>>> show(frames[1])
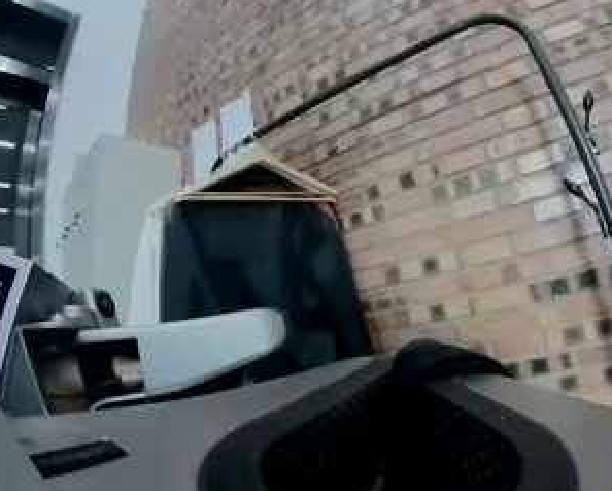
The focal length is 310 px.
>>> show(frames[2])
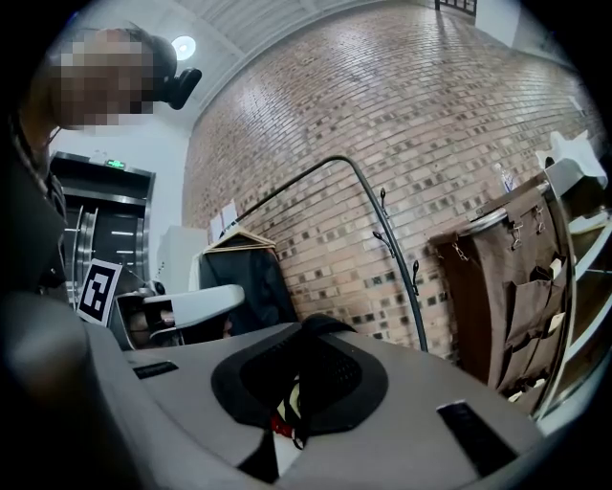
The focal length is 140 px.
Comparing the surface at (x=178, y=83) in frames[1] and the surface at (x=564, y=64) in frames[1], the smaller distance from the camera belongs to the surface at (x=564, y=64) in frames[1].
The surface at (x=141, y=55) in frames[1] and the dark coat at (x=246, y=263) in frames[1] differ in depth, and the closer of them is the dark coat at (x=246, y=263) in frames[1].
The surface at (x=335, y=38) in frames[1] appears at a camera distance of 96.5 centimetres.
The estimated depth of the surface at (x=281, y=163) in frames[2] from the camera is 100.1 centimetres.
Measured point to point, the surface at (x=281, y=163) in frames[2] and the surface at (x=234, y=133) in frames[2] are 107.2 centimetres apart.
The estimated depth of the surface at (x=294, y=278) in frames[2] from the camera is 90.6 centimetres.
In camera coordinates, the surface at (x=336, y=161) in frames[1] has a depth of 96.3 centimetres.
